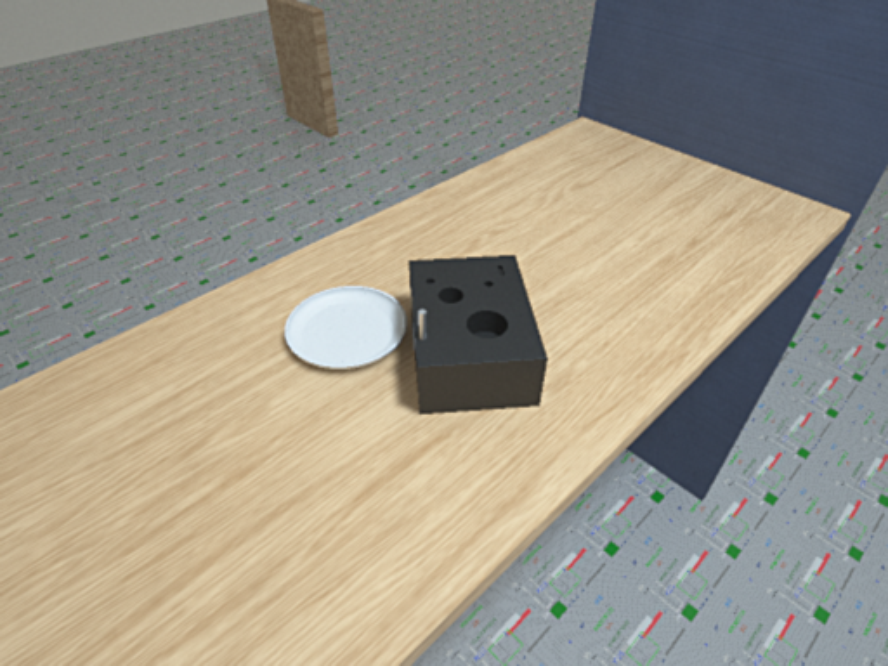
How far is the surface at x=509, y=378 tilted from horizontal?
90°
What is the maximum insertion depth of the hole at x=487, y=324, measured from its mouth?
1.3 inches
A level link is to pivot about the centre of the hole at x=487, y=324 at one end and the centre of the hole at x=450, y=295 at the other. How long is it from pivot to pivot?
2.5 inches
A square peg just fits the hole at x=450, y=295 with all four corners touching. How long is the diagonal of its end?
1.2 inches
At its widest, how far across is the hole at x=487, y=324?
1.8 inches
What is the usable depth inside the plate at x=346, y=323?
0.5 inches
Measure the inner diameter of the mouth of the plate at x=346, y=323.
5.6 inches
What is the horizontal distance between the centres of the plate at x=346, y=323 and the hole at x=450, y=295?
5.1 inches
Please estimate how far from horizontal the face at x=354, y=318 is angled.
0°
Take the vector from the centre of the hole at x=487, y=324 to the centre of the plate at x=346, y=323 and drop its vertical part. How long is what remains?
7.0 inches
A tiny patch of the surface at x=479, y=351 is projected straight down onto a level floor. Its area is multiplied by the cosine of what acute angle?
0°
